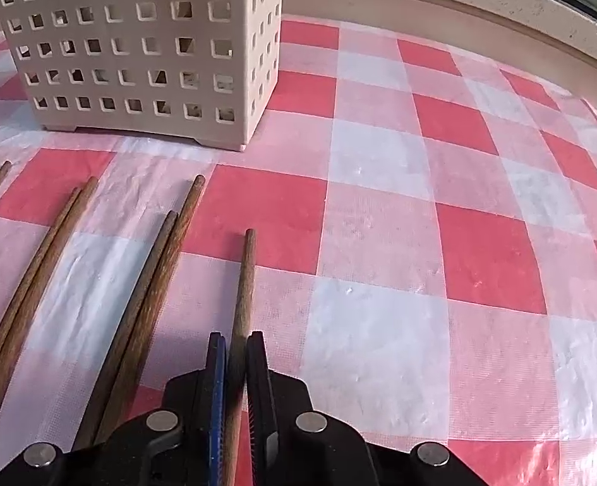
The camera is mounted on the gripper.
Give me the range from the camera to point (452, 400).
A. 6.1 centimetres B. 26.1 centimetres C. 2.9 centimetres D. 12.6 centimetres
D.
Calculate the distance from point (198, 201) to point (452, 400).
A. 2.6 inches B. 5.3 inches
B.
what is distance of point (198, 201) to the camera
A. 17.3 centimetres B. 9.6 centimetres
A.
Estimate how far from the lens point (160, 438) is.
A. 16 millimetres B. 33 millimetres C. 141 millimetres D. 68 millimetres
D.
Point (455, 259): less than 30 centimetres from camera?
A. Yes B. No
A.
